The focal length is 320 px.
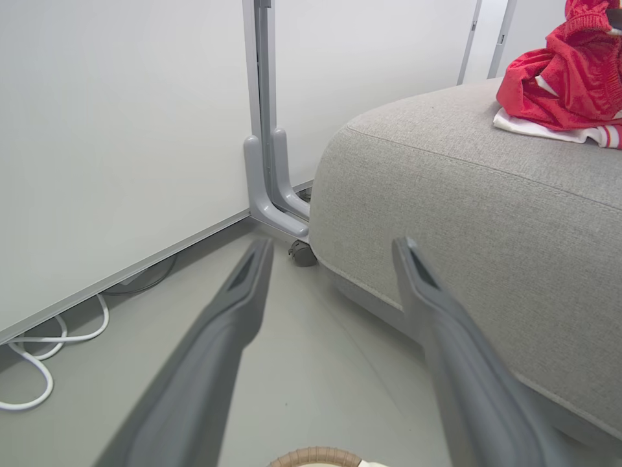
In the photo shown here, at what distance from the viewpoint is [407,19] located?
87.7cm

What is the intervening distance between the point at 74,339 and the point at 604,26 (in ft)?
2.66

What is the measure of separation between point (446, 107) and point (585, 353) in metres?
0.33

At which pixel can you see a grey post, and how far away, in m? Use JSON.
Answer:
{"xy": [265, 130], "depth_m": 0.693}

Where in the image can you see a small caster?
[302,252]

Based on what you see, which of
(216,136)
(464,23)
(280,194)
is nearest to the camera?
(216,136)

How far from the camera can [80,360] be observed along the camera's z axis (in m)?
0.51

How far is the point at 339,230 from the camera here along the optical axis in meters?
0.46

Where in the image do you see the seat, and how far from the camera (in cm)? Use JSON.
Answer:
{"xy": [542, 259], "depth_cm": 27.8}

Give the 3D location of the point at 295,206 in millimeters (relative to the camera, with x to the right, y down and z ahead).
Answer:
(-35, -65, 766)

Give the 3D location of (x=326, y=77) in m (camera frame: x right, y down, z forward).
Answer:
(0.037, -0.377, 0.748)

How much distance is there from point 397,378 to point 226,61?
0.60 meters

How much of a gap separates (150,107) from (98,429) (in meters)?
0.45

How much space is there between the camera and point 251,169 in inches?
27.26

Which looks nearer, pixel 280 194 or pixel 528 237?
pixel 528 237

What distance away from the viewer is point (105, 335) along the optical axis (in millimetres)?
554

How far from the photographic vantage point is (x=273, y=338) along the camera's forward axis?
54.6 cm

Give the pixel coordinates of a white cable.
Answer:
(12, 407)

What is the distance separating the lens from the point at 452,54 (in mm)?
1184

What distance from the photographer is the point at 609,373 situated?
0.27 meters

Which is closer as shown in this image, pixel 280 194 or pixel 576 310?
pixel 576 310
